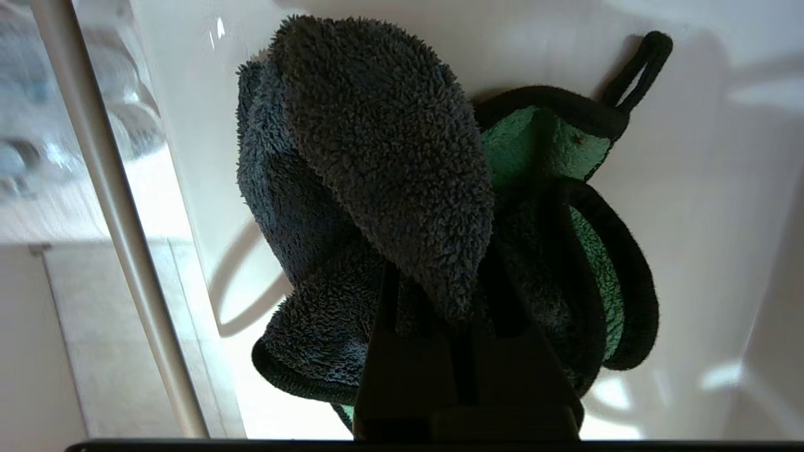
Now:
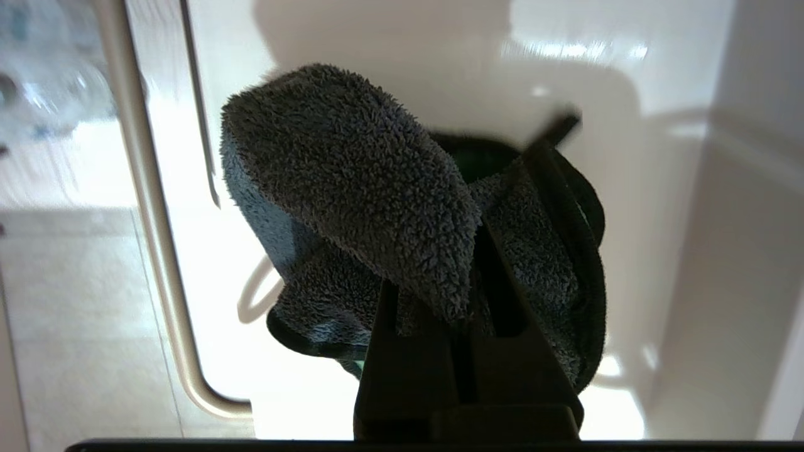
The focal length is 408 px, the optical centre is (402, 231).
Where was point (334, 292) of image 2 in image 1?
moved
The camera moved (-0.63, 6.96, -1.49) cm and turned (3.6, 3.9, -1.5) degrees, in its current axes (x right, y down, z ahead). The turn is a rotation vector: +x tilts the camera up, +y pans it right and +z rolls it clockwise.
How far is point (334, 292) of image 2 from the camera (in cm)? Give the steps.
Same point in image 1: it moved, so can't triangulate
Estimated depth ≈ 12.0 cm
